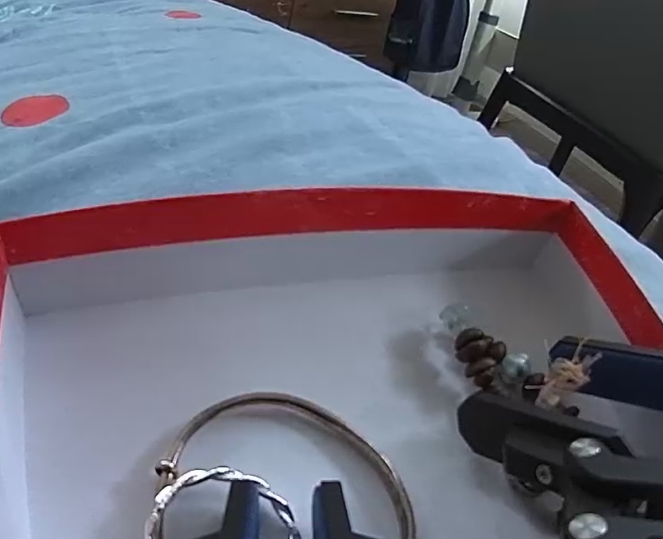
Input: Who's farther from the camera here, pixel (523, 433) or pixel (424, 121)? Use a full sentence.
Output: Of pixel (523, 433) and pixel (424, 121), the more remote from the camera is pixel (424, 121).
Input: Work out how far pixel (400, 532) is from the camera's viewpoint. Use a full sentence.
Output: Pixel (400, 532) appears at a camera distance of 4.7 inches.
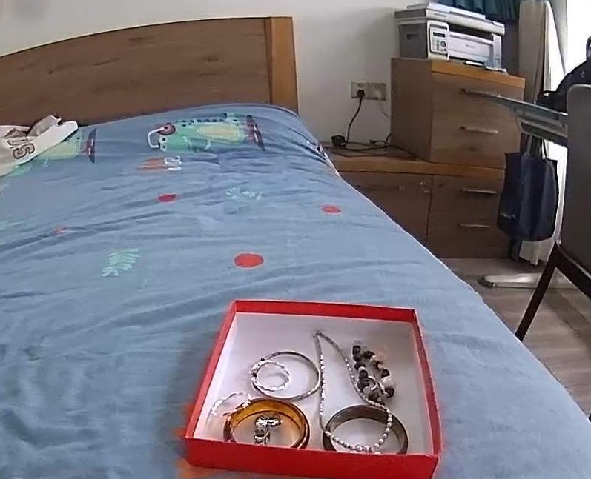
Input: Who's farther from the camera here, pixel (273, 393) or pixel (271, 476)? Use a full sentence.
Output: Of pixel (273, 393) and pixel (271, 476), the more remote from the camera is pixel (273, 393).
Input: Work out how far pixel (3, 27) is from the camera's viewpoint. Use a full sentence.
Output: Pixel (3, 27) appears at a camera distance of 62.9 inches.
